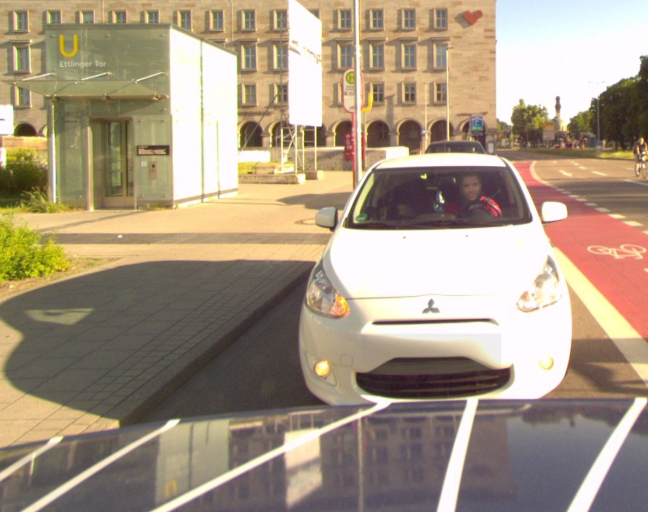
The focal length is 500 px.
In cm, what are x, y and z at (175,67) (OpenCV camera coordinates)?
(-328, -439, 1239)

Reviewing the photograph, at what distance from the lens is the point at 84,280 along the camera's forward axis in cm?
744

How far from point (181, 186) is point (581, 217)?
9.27 meters

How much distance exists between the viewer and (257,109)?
58173mm

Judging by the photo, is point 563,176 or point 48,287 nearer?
point 48,287

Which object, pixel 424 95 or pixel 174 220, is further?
pixel 424 95

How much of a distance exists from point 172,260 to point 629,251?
655cm

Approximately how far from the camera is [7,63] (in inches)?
2542

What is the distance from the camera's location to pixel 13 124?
185 ft

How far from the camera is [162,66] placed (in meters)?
12.2

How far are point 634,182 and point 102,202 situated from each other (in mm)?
16442

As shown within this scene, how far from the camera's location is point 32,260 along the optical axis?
7.05 metres

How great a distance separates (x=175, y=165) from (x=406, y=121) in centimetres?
4793

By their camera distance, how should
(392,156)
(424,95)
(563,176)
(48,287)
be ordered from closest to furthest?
(48,287)
(563,176)
(392,156)
(424,95)

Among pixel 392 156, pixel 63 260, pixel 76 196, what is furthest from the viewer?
pixel 392 156

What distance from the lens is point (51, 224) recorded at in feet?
40.1

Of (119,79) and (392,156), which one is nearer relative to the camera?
(119,79)

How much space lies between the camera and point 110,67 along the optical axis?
41.1 feet

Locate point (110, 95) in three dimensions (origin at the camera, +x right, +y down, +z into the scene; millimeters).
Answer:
(-4580, -3702, 12606)

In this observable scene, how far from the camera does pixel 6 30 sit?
2511 inches

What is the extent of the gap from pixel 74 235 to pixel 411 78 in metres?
48.0

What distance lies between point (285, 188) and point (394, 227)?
1466 cm

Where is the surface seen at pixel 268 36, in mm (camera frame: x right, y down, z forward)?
(-6042, -24149, 56057)
